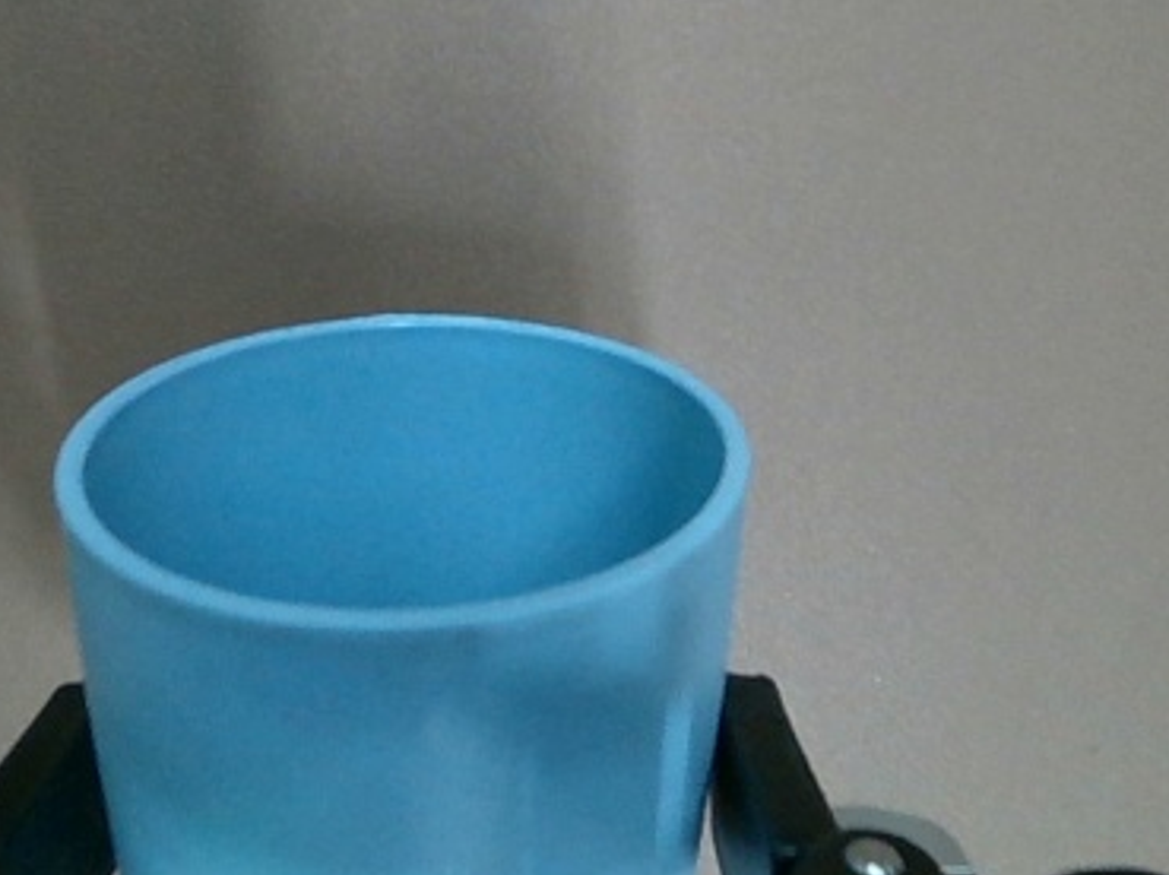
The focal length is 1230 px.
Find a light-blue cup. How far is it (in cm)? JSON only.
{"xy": [403, 569], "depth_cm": 17.8}
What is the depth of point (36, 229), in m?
0.181
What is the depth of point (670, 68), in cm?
18.9
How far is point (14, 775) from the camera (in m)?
0.131
